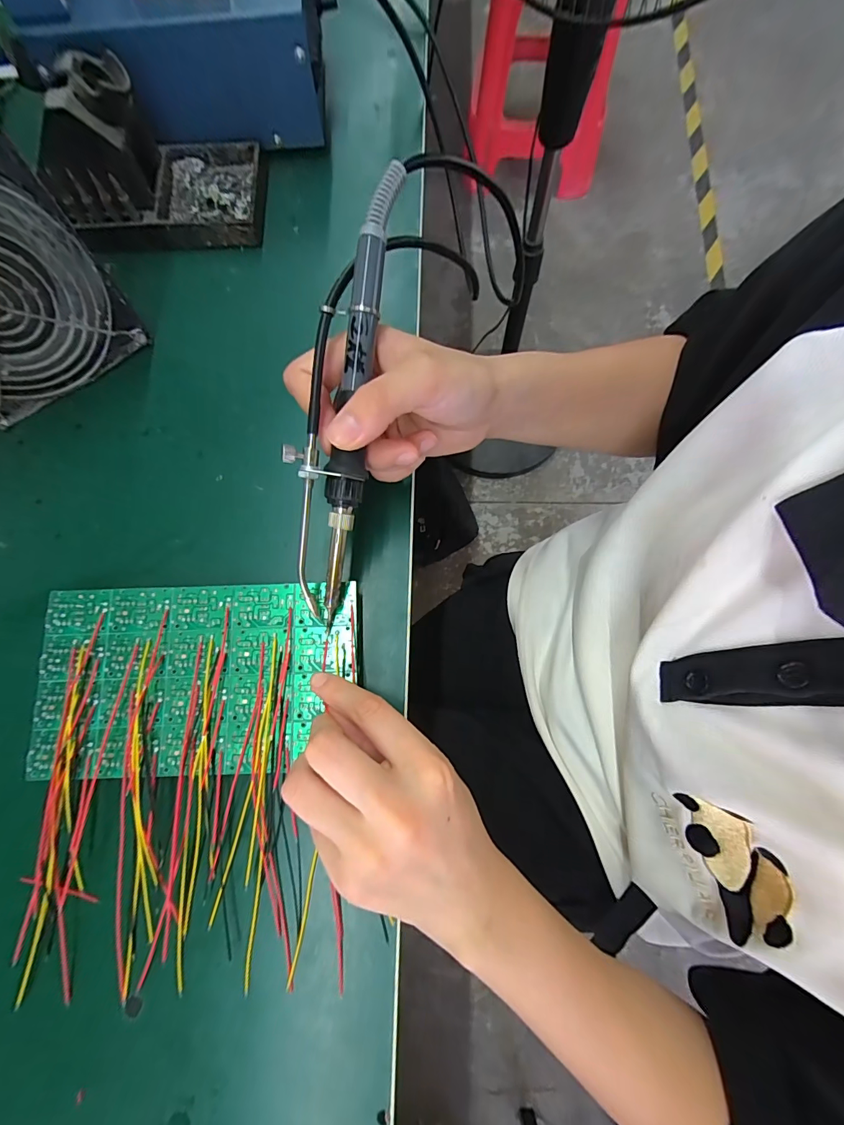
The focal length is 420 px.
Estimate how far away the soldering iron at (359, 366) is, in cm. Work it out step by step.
Edge pixels: (391, 161), (329, 629)
True size across the view ≈ 23.0 cm
Size in the image = √((391 − 329)² + (629 − 161)²) = 472 px
Depth = focal length × true size / size in the image = 420 × 23.0 / 472 = 20.5 cm
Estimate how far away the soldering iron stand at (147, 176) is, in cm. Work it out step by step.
Edge pixels: (38, 167), (266, 167)
True size across the view ≈ 15.1 cm
Size in the image = 266 − 38 = 228 px
Depth = focal length × true size / size in the image = 420 × 15.1 / 228 = 27.8 cm
